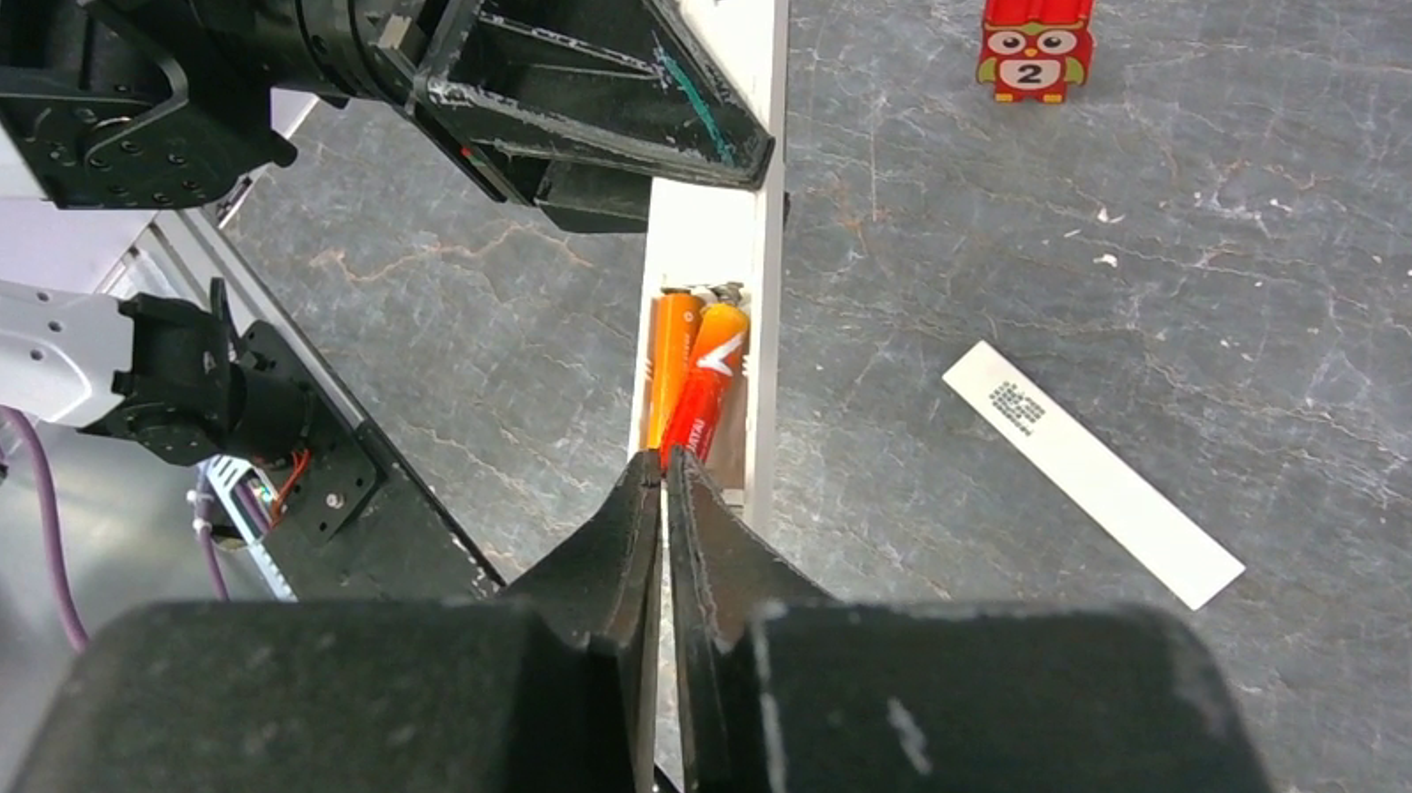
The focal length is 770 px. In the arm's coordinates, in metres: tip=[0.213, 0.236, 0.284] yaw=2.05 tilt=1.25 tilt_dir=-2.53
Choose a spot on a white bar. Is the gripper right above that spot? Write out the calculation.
White bar: at (1135, 514)
Going straight down, the gripper lands at: (871, 575)
Error right in the image ≈ 0.123 m
Error up in the image ≈ 0.022 m
Image right, in the arm's axes = (cos(yaw), sin(yaw)) = (cos(2.05), sin(2.05)) = (-0.461, 0.887)
Image up, in the arm's axes = (-sin(yaw), cos(yaw)) = (-0.887, -0.461)
Move = error right × image right + error up × image up = 0.123 × (-0.461, 0.887) + 0.022 × (-0.887, -0.461) = (-0.076, 0.099) m
New position = tip + move = (0.213, 0.236) + (-0.076, 0.099) = (0.137, 0.335) m
Length of the move = √((-0.076)² + 0.099²) = 0.125 m
Lined up (within 0.02 m)? 0.125 ≥ 0.02, so no
